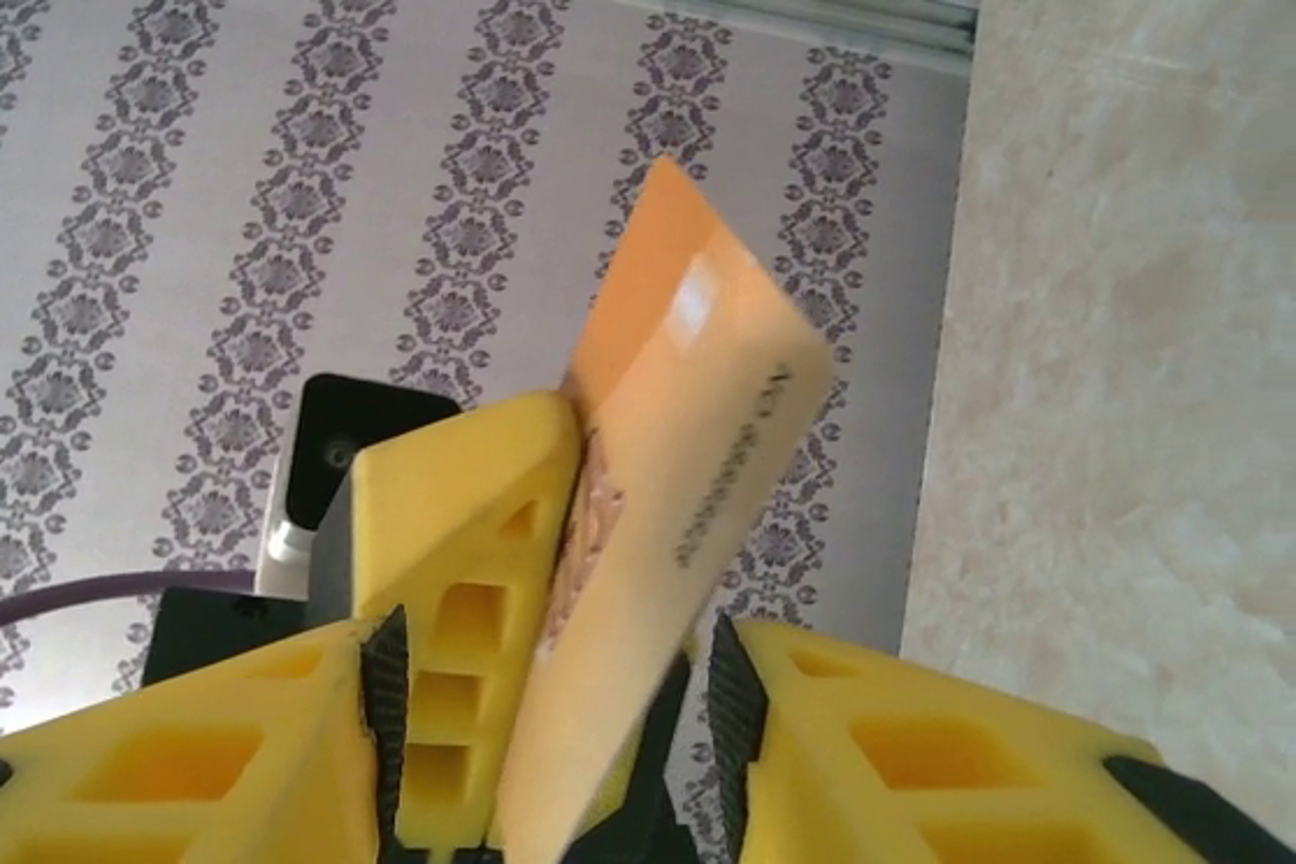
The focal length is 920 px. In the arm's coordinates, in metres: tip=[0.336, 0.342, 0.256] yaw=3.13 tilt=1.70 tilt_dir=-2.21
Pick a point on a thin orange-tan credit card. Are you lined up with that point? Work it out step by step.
Thin orange-tan credit card: pixel (681, 423)
Spot straight below the gripper: (649, 682)
Offset right in the image ≈ 0.027 m
Offset up in the image ≈ 0.002 m
Image right, in the arm's axes = (cos(yaw), sin(yaw)) = (cos(3.13), sin(3.13)) = (-1.000, 0.012)
Image up, in the arm's axes = (-sin(yaw), cos(yaw)) = (-0.012, -1.000)
Move = offset right × image right + offset up × image up = 0.027 × (-1.000, 0.012) + 0.002 × (-0.012, -1.000) = (-0.027, -0.002) m
Goal = tip + move = (0.336, 0.342) + (-0.027, -0.002) = (0.309, 0.340) m
Distance to move = √((-0.027)² + (-0.002)²) = 0.027 m
Lined up (within 0.02 m)? 0.027 ≥ 0.02, so no
